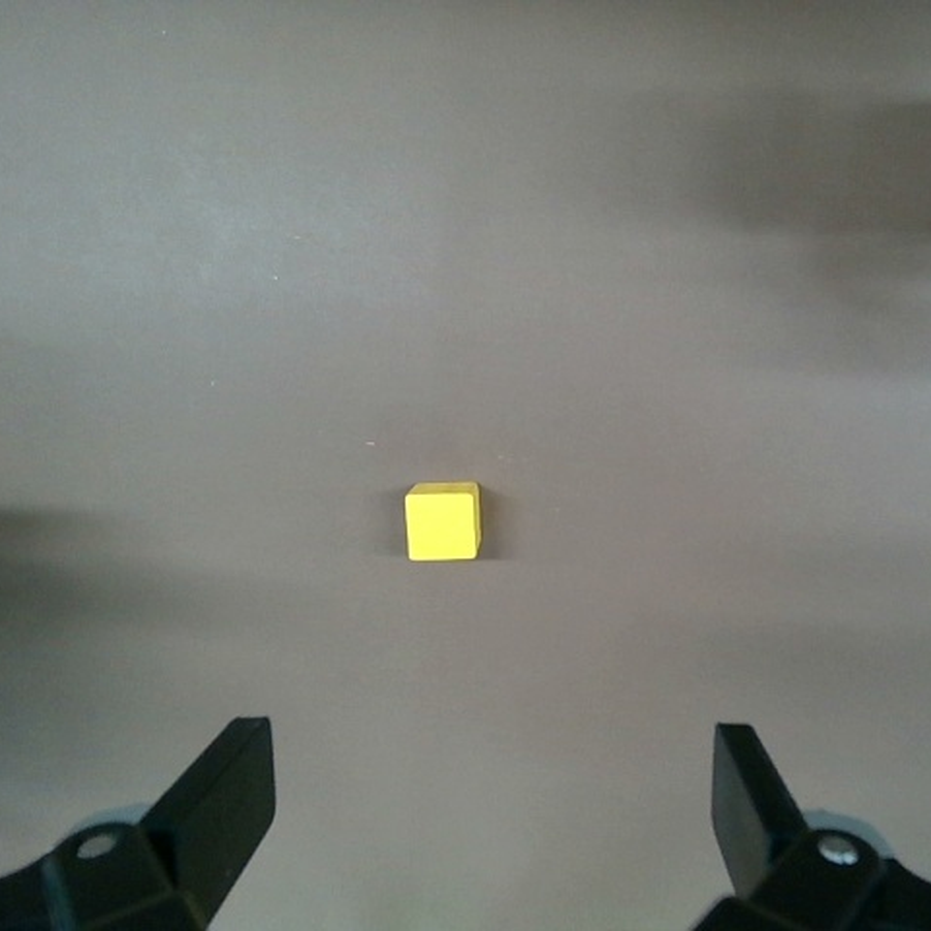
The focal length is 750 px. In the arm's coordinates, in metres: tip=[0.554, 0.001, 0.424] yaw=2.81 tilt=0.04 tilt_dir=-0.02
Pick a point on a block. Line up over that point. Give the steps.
Block: at (443, 509)
Going straight down, the gripper lands at: (549, 475)
Offset right in the picture ≈ -0.074 m
Offset up in the picture ≈ -0.015 m
Picture right, in the arm's axes = (cos(yaw), sin(yaw)) = (cos(2.81), sin(2.81)) = (-0.946, 0.326)
Picture up, in the arm's axes = (-sin(yaw), cos(yaw)) = (-0.326, -0.946)
Move = offset right · picture right + offset up · picture up = -0.074 · (-0.946, 0.326) + (-0.015) · (-0.326, -0.946) = (0.075, -0.010) m
Target = tip + move = (0.554, 0.001) + (0.075, -0.010) = (0.629, -0.009) m
Distance to move = √(0.075² + (-0.010)²) = 0.076 m
Lined up already (within 0.02 m)? 0.076 ≥ 0.02, so no
